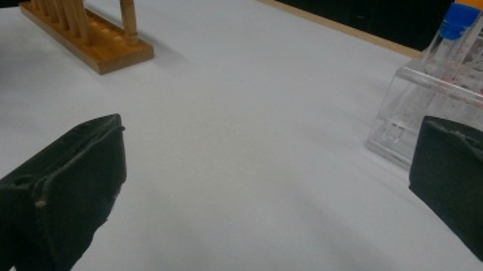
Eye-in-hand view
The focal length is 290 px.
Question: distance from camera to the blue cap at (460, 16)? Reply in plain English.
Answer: From the lens, the blue cap at (460, 16) is about 185 mm away.

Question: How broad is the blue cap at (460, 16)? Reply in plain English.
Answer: To fit around the blue cap at (460, 16), the fingers should spread 14 mm.

